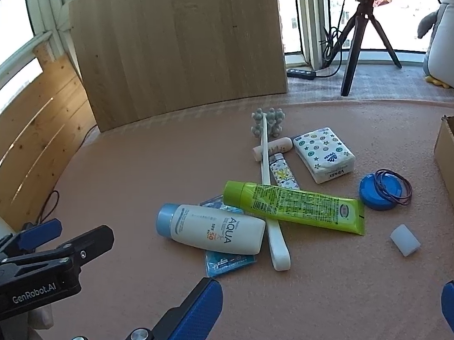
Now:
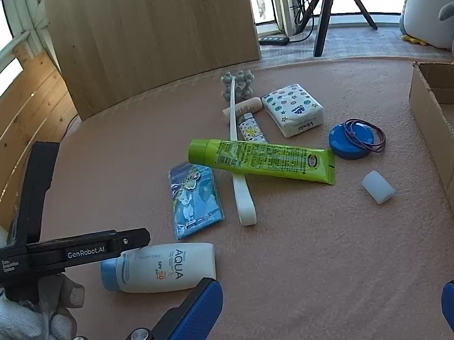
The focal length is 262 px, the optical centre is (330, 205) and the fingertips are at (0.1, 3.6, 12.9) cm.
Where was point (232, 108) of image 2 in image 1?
[265, 149]
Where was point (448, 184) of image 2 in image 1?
out of view
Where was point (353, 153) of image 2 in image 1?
[382, 204]
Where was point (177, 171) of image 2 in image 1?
[207, 207]
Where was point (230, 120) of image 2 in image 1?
[263, 160]
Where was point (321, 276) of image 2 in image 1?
[350, 322]
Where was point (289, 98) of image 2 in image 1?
[321, 143]
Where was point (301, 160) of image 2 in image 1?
[333, 209]
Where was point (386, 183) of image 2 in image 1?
[412, 236]
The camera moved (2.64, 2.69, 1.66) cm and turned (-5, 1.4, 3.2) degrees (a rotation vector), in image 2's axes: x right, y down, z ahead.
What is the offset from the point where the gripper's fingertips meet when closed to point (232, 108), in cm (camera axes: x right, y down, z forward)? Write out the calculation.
In image 1: (265, 149)
Lens distortion: too large to triangulate
Depth ≈ 29.6 cm
Right of the camera ≈ -12.3 cm
Down from the camera ≈ -12.2 cm
From the fingertips = (right, down, depth) - fingertips = (-12.3, -12.2, 29.6) - (0.1, 3.6, 12.9) = (-12.4, -15.8, 16.7) cm
Between the fingers? no
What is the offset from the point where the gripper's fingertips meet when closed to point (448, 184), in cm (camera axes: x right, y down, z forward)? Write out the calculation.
In image 1: out of view, so can't triangulate
Depth ≈ 23.6 cm
Right of the camera ≈ 11.4 cm
Down from the camera ≈ -2.0 cm
From the fingertips = (right, down, depth) - fingertips = (11.4, -2.0, 23.6) - (0.1, 3.6, 12.9) = (11.3, -5.6, 10.7) cm
Between the fingers? no
